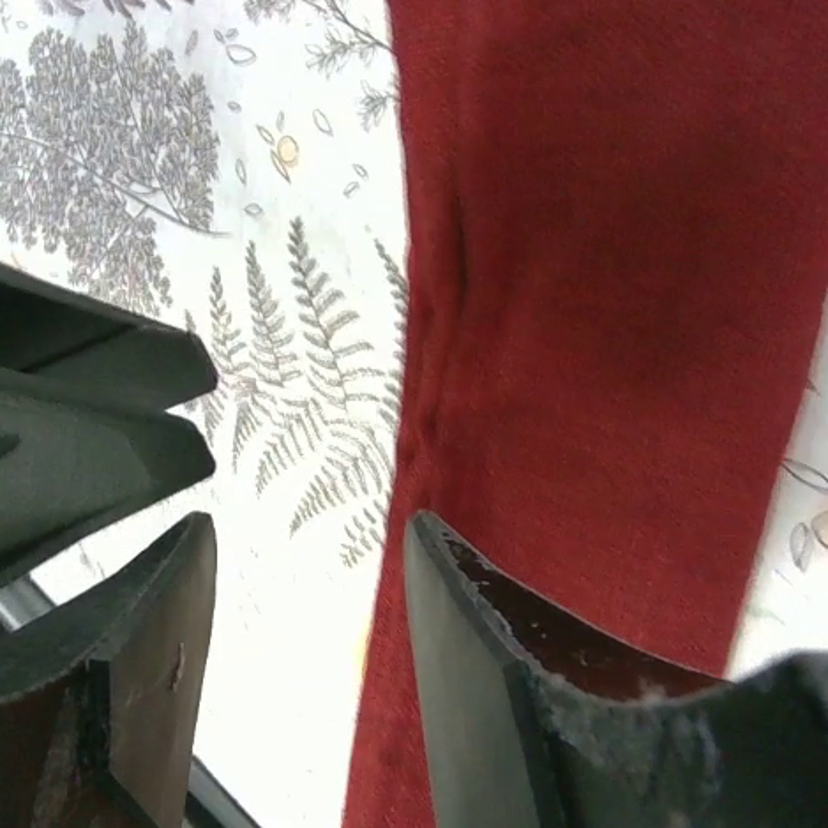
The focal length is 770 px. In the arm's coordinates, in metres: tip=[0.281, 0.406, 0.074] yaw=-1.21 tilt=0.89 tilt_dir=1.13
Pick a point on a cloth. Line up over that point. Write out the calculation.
Cloth: at (639, 133)
Going straight down, the gripper lands at: (432, 469)
Error right in the image ~ 0.038 m
Error up in the image ~ 0.073 m
Image right, in the arm's axes = (cos(yaw), sin(yaw)) = (cos(-1.21), sin(-1.21)) = (0.353, -0.936)
Image up, in the arm's axes = (-sin(yaw), cos(yaw)) = (0.936, 0.353)
Move = error right * image right + error up * image up = 0.038 * (0.353, -0.936) + 0.073 * (0.936, 0.353) = (0.082, -0.010) m
Target = tip + move = (0.281, 0.406) + (0.082, -0.010) = (0.363, 0.396) m
Length of the move = sqrt(0.082**2 + (-0.010)**2) = 0.083 m
Already lined up (within 0.02 m)? 0.083 >= 0.02, so no
